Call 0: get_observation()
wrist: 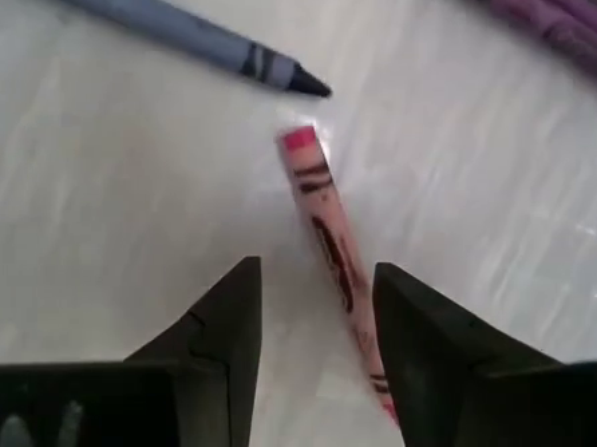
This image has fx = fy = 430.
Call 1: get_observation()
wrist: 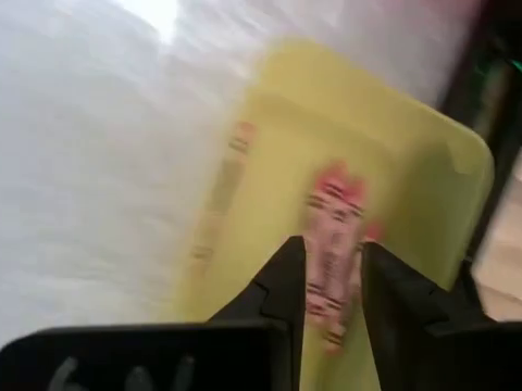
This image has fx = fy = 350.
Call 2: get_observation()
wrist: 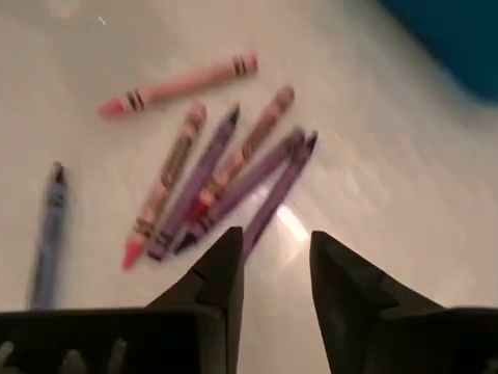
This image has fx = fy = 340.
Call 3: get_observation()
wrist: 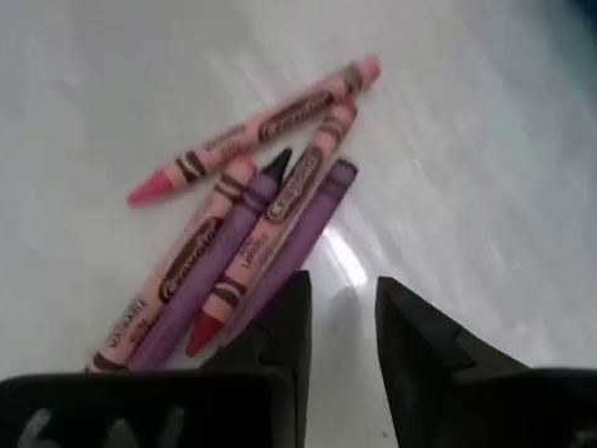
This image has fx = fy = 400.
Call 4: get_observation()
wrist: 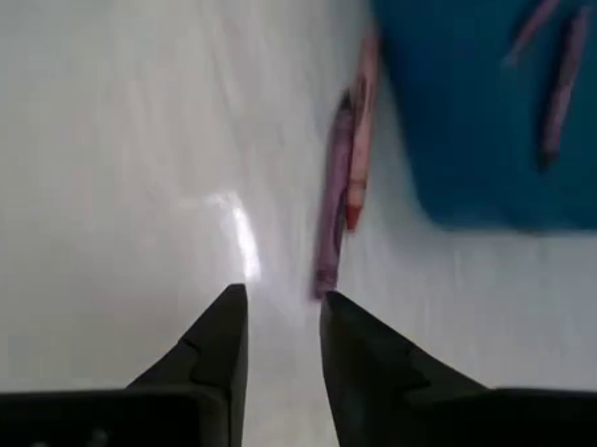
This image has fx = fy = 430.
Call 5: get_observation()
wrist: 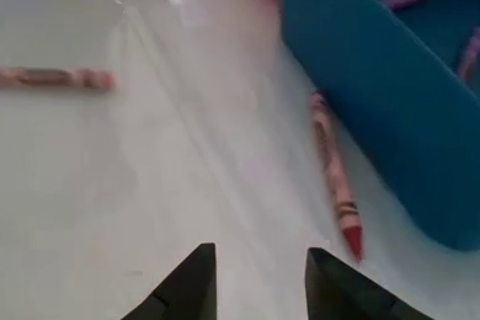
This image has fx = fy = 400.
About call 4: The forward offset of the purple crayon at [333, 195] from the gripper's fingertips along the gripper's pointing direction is 4in.
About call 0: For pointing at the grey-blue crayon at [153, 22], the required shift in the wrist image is up.
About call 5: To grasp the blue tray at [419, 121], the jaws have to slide right.
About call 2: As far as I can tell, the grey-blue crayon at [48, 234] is 7in from the camera.
